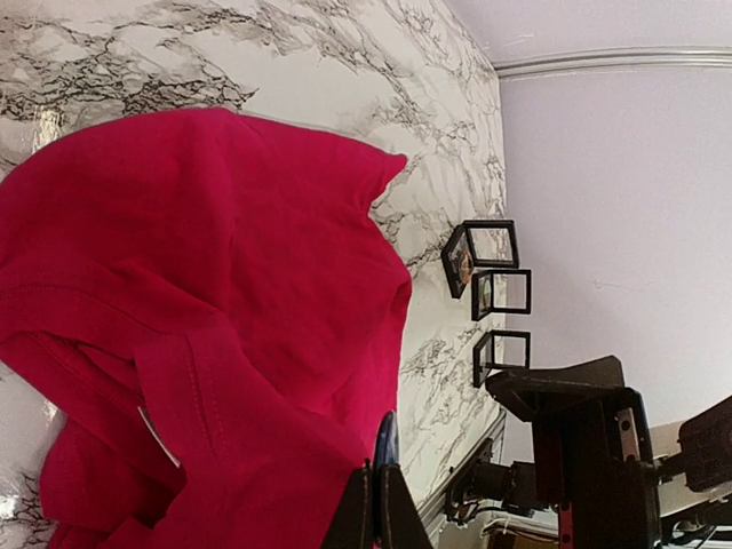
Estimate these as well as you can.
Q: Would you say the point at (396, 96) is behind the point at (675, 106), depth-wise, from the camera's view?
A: nope
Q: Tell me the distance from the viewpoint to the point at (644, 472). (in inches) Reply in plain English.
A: That's 5.6 inches.
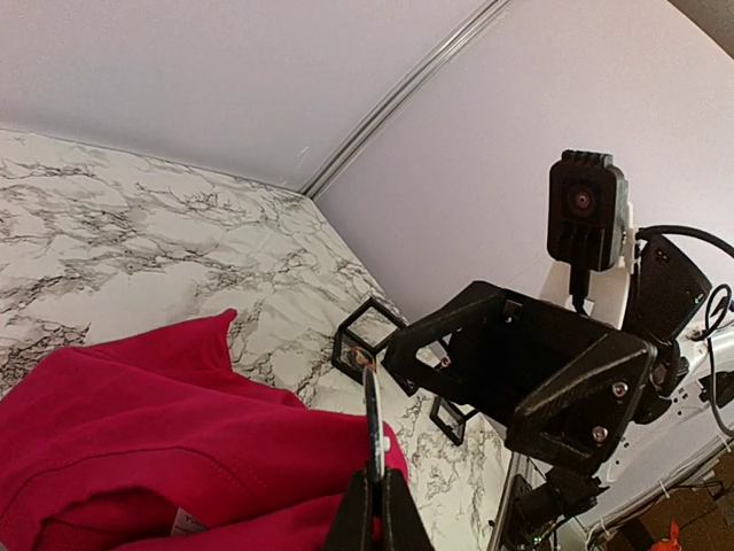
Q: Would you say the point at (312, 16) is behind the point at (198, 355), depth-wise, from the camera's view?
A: yep
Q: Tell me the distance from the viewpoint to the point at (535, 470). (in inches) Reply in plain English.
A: That's 26.5 inches.
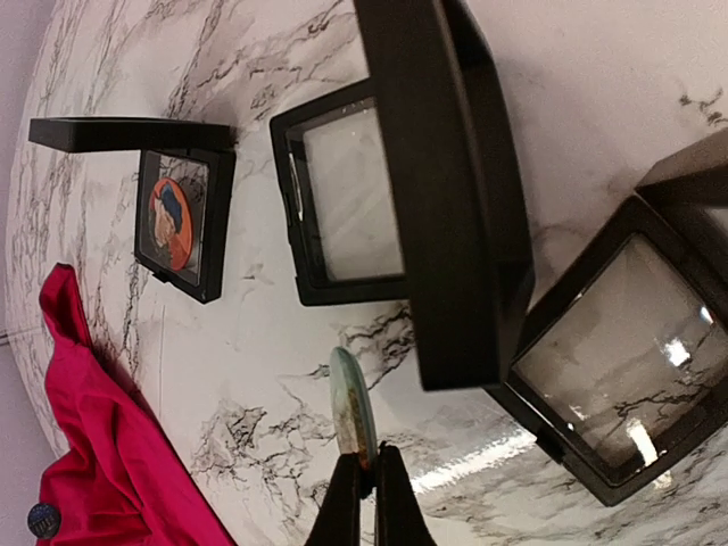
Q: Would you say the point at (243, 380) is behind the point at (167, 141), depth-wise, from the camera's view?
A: yep
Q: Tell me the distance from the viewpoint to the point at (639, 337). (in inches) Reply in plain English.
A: That's 3.6 inches.
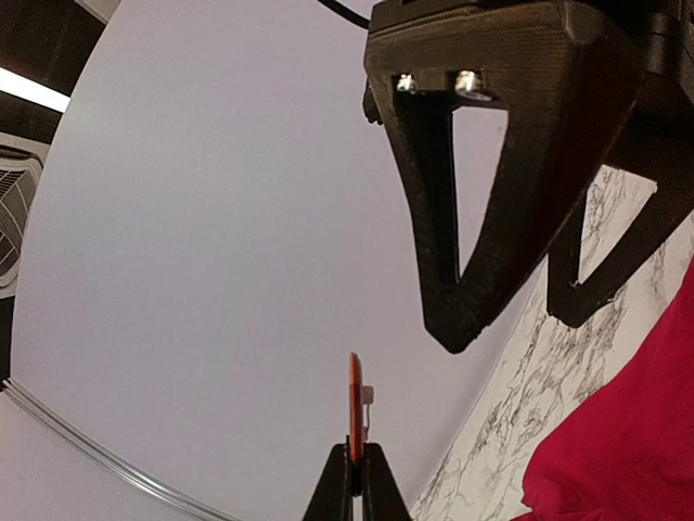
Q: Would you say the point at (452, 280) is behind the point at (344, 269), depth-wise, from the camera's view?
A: nope
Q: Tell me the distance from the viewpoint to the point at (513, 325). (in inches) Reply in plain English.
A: That's 22.1 inches.
